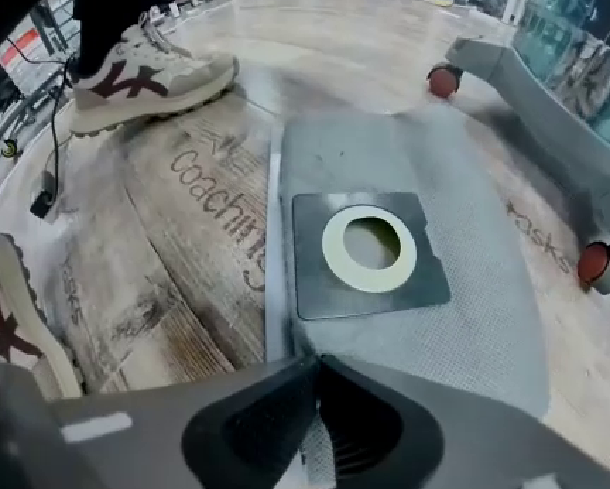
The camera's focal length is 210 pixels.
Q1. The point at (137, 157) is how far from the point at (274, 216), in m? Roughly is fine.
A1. 0.24 m

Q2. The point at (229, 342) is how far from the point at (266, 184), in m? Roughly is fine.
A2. 0.14 m

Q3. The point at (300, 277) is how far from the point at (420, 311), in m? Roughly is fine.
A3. 0.09 m

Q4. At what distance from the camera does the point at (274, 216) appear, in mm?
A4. 174 mm

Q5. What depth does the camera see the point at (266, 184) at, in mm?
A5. 193 mm

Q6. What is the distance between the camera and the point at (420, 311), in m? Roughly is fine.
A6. 0.13 m

